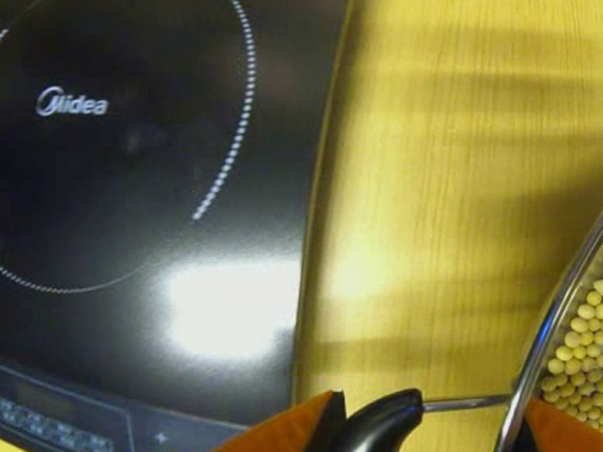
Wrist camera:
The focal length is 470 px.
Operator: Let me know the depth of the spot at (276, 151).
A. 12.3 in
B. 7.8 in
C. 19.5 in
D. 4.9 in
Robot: B. 7.8 in
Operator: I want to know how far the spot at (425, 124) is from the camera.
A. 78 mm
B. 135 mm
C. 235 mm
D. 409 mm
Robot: C. 235 mm
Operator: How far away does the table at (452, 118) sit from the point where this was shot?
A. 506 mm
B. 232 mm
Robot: B. 232 mm
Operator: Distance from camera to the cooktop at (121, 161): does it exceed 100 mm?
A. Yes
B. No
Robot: A. Yes
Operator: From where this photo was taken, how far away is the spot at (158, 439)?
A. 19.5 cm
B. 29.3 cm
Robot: A. 19.5 cm
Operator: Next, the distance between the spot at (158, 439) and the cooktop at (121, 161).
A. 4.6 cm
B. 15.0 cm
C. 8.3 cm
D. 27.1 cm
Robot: B. 15.0 cm
